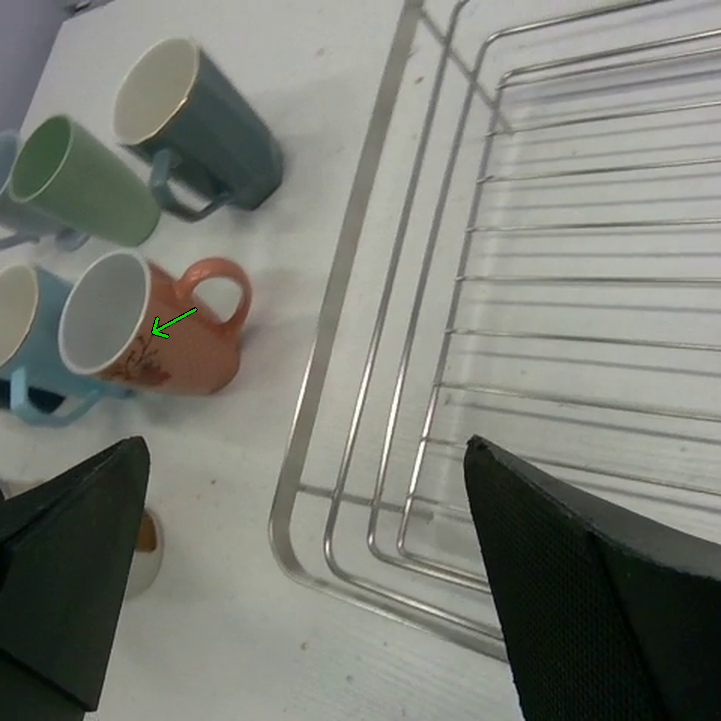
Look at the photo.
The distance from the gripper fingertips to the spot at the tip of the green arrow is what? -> 214 millimetres
